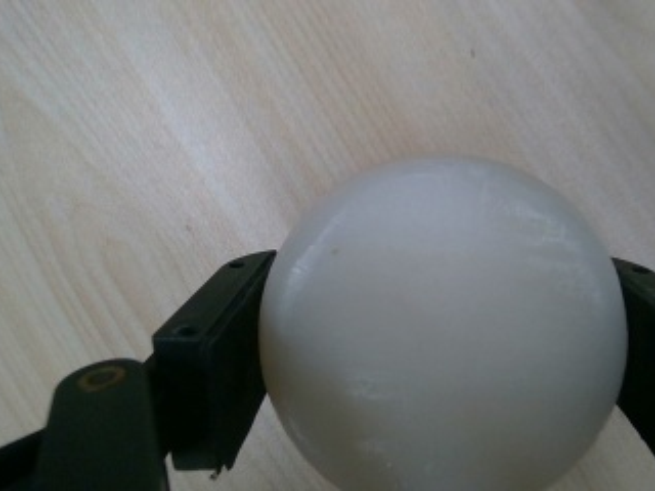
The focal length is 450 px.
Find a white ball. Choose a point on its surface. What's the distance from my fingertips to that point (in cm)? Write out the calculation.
Where the fingertips would meet: at (421, 271), depth ≈ 11.2 cm
White ball: at (445, 336), depth ≈ 7.1 cm
Forward = object depth - fingertip depth = 7.1 - 11.2 = -4.1 cm
Right of the fingertips ≈ 0.1 cm
Down from the fingertips ≈ 0.8 cm
Distance = √(forward² + right² + down²) = √((-4.1)² + 0.1² + 0.8²) = 4.2 cm
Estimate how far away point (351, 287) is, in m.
0.072
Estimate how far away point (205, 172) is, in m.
0.127
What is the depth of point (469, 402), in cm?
7.2
